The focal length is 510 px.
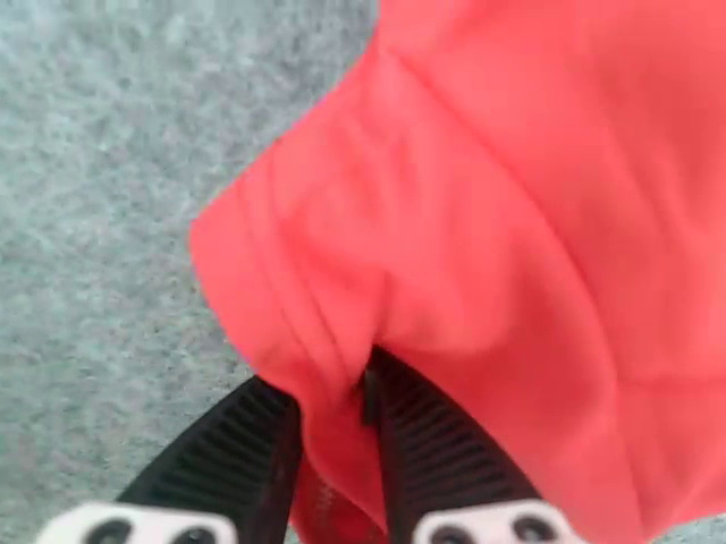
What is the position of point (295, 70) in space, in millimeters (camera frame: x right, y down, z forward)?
(-12, -38, 100)

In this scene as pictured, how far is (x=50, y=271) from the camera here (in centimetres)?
10.5

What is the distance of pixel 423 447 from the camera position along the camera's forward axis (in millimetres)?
94

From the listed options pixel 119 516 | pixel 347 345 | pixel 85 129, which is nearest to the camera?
pixel 119 516

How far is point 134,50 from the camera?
92mm

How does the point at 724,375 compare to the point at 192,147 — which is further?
the point at 724,375

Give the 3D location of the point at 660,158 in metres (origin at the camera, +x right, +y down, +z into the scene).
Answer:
(0.073, -0.026, 0.124)

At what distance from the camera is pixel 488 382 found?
13.8cm

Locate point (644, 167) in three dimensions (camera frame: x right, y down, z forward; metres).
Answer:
(0.069, -0.024, 0.125)

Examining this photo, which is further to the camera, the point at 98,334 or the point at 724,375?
the point at 724,375

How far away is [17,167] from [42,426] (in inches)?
2.37

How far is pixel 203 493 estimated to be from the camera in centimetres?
8.2

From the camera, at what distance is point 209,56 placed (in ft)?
0.312

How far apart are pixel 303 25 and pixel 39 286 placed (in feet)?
0.243

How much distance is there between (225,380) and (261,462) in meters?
0.037

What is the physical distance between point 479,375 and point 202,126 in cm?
9.2

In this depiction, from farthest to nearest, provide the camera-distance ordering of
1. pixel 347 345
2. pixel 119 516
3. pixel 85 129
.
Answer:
1. pixel 347 345
2. pixel 85 129
3. pixel 119 516

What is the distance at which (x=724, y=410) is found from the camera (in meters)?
0.148

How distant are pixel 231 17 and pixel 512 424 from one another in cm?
11.9

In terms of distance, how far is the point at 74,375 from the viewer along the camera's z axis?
115 millimetres

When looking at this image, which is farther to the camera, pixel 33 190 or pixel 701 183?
pixel 701 183

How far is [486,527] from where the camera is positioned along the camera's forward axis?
72mm

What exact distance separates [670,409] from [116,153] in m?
0.157
